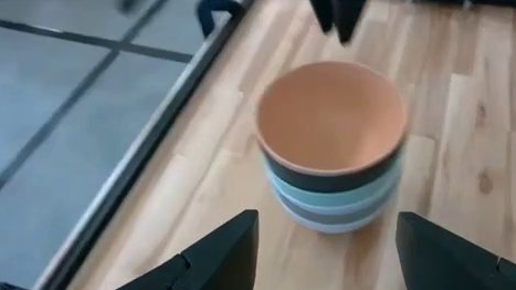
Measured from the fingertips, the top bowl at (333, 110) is 0.282 metres away.
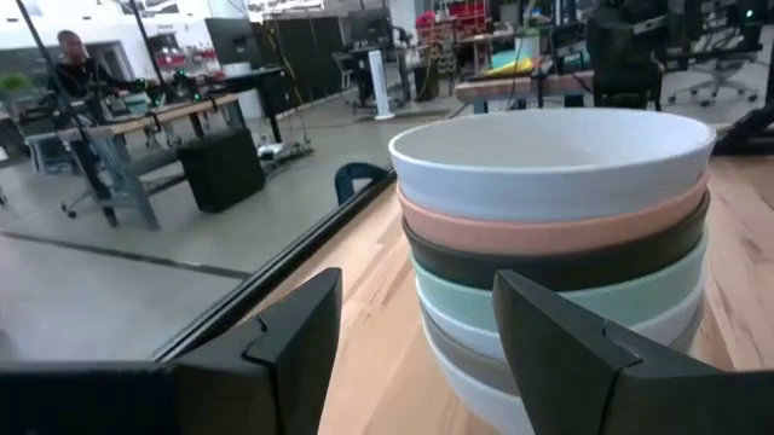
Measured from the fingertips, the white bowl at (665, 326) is 0.129 metres away.
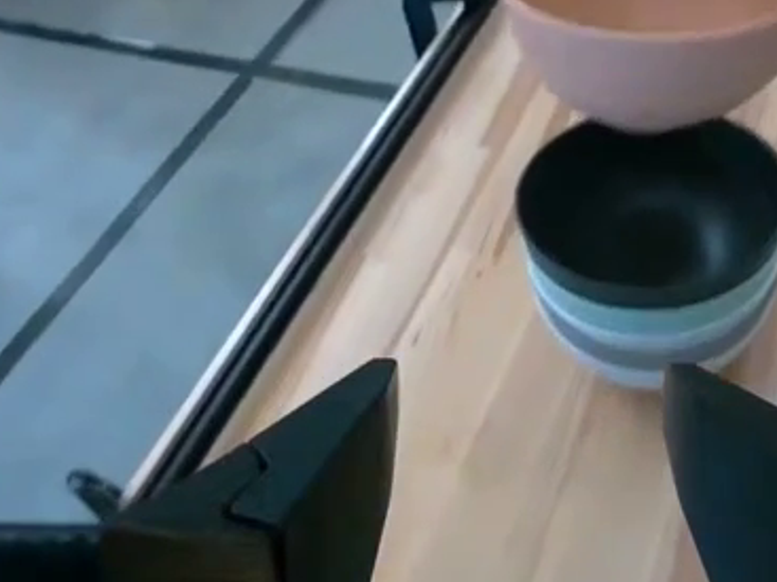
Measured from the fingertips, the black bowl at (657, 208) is 0.328 metres away.
